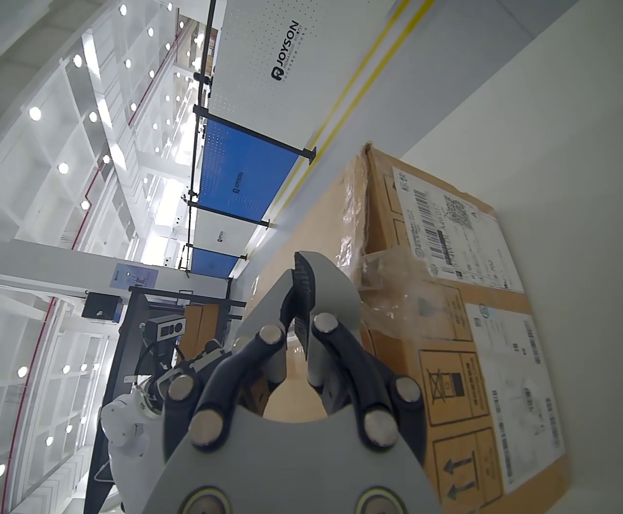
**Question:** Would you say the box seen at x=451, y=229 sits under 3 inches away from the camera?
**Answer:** no

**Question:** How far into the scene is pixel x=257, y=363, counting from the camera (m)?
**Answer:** 0.073 meters

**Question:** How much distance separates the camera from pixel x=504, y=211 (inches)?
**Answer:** 8.4 inches

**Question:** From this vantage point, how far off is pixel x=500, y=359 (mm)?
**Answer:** 123 millimeters

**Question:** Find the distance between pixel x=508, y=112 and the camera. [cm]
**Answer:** 21.8 centimeters

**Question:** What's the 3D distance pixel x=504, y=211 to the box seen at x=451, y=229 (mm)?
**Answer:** 126 millimeters

